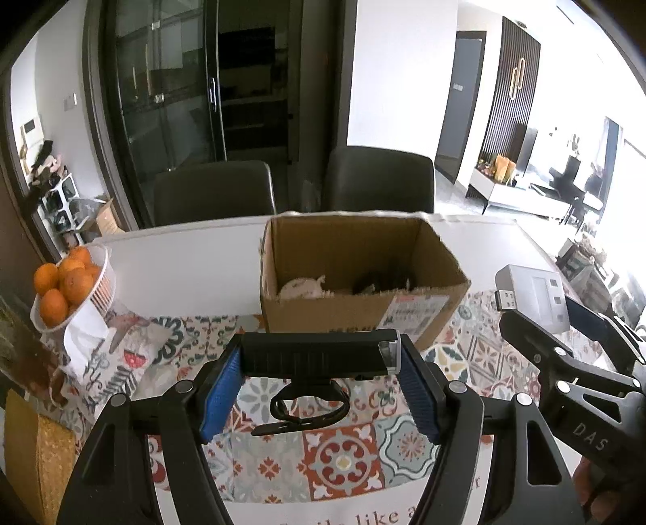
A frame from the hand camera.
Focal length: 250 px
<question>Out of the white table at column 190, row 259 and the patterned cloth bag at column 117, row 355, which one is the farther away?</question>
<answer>the white table</answer>
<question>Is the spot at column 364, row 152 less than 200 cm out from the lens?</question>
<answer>yes</answer>
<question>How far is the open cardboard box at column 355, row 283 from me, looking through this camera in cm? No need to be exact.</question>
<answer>43 cm</answer>
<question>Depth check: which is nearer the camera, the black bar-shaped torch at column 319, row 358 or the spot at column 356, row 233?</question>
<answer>the black bar-shaped torch at column 319, row 358</answer>
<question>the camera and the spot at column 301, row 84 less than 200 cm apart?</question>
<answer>yes</answer>
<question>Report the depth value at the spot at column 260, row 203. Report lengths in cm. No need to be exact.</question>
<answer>63 cm</answer>
